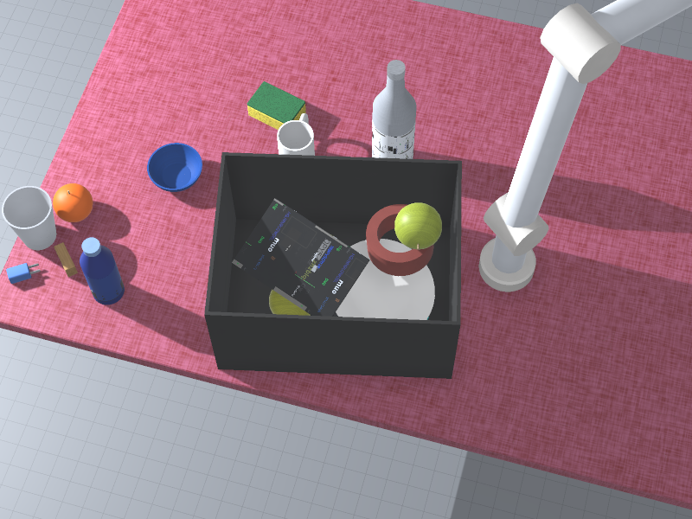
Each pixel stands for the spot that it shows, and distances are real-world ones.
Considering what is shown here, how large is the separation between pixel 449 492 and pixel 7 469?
39.11 inches

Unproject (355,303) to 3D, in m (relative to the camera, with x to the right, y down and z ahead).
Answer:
(0.017, 0.074, 2.185)

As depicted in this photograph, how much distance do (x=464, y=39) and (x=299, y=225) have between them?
630 millimetres

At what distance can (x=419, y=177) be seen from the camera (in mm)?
2190

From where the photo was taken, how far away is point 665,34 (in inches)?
135.87

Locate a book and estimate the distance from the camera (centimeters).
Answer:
(300, 260), 212.7 centimeters

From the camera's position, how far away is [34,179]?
3260 mm

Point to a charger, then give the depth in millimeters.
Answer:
(21,272), 2281 millimeters

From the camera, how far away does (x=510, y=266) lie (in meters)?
2.23

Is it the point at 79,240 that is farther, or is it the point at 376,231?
the point at 79,240

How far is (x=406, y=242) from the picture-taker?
2.11 metres

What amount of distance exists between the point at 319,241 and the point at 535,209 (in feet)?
1.17

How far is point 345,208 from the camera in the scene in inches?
90.41

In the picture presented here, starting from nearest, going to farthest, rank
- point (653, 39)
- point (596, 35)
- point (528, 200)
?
point (596, 35)
point (528, 200)
point (653, 39)

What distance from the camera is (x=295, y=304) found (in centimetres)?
212.1

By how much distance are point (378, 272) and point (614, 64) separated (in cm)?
67.9

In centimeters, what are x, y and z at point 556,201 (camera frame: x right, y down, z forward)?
(38.5, -10.5, 236.2)

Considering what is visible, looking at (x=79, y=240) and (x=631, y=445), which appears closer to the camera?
(x=631, y=445)

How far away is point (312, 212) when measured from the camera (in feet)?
7.59
